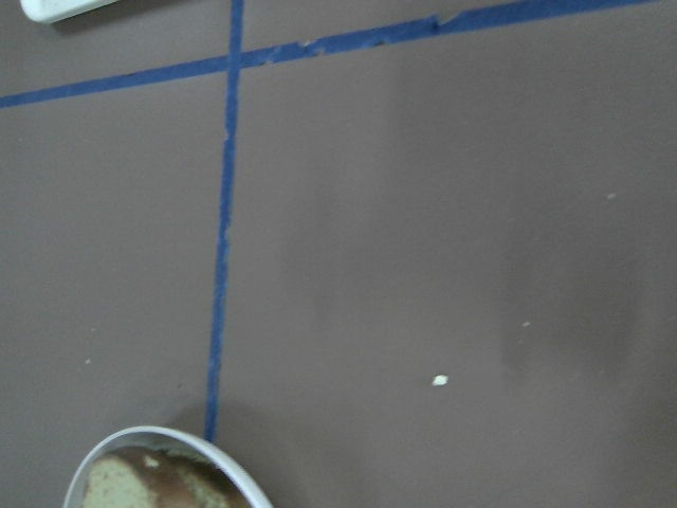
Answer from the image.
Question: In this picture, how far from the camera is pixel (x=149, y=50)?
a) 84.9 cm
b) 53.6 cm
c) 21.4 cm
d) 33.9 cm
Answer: d

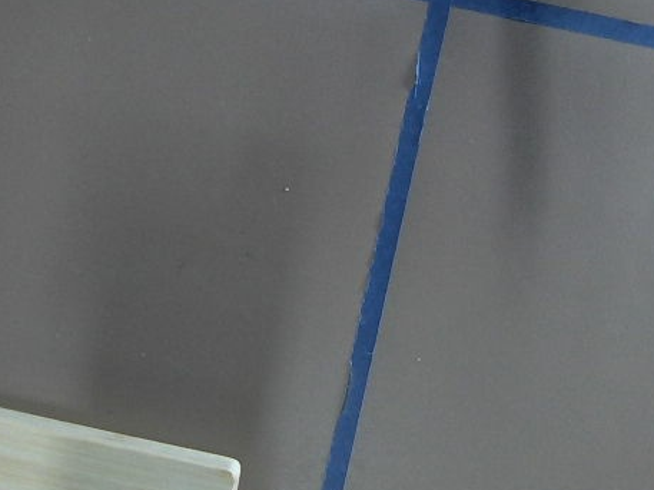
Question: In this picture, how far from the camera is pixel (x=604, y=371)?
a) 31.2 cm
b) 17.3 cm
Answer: a

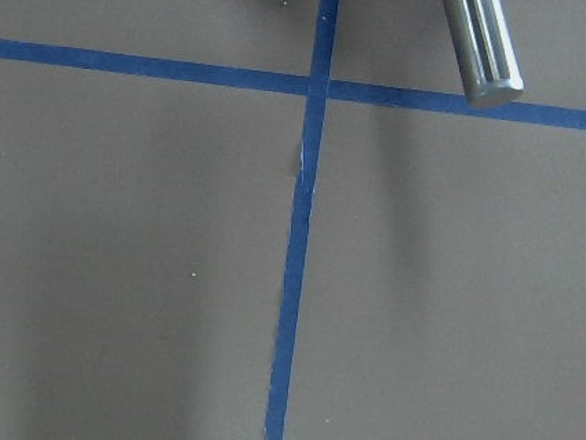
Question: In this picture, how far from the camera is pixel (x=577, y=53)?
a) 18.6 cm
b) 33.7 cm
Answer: b

